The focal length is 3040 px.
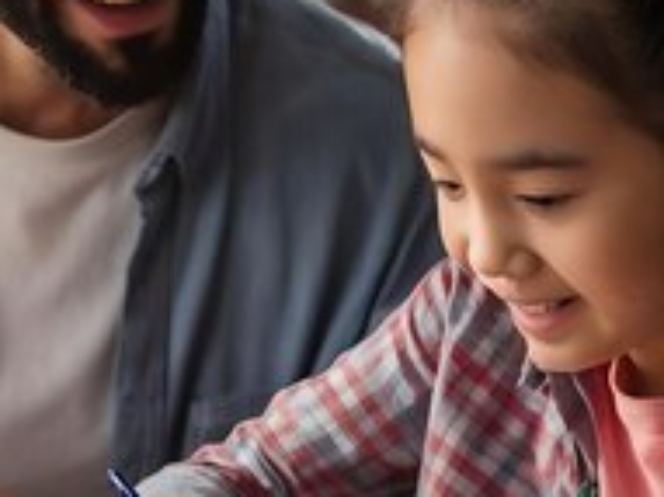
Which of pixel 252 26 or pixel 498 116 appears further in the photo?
pixel 252 26

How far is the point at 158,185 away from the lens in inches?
85.0

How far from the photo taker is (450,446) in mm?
1848

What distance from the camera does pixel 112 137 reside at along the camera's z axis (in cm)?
218

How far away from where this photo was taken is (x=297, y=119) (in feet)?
7.23

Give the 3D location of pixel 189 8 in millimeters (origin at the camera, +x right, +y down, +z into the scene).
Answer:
(-98, -165, 2084)

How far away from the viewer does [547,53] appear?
5.39 ft

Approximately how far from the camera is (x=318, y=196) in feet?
7.14

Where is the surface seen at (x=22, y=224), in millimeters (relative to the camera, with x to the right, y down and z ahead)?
(-222, -17, 2168)

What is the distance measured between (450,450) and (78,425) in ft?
1.31

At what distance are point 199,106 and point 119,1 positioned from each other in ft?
0.47

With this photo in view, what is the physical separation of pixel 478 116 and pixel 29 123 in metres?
0.65

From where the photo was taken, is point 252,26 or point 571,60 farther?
point 252,26

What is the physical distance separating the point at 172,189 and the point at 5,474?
23cm

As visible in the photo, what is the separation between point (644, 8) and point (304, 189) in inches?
22.1

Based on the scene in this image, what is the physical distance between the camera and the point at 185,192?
2.17 meters

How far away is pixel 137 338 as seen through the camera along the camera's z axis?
214 centimetres

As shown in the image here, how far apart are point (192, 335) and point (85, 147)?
16 cm

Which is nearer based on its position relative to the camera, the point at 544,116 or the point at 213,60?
the point at 544,116

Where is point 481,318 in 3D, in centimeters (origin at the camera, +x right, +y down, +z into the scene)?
(9, 4, 184)

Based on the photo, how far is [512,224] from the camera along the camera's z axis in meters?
1.64
